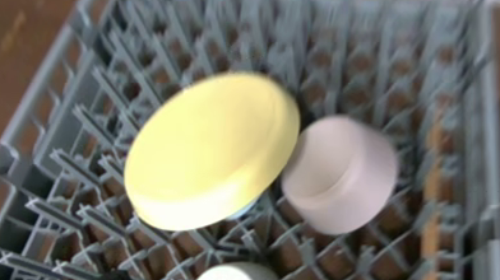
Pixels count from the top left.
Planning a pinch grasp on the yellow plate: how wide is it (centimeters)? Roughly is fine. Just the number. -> 17
